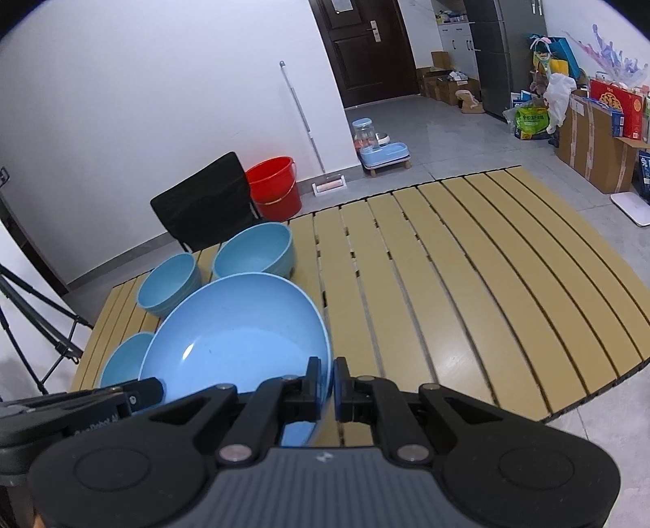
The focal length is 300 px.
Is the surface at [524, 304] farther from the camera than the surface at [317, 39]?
no
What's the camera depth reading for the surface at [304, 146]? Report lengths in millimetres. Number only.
1641
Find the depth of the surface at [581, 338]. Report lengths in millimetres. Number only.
286
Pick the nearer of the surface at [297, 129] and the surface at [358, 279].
surface at [358, 279]
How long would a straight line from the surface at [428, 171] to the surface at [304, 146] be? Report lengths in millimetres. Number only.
776
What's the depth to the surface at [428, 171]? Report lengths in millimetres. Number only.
1695
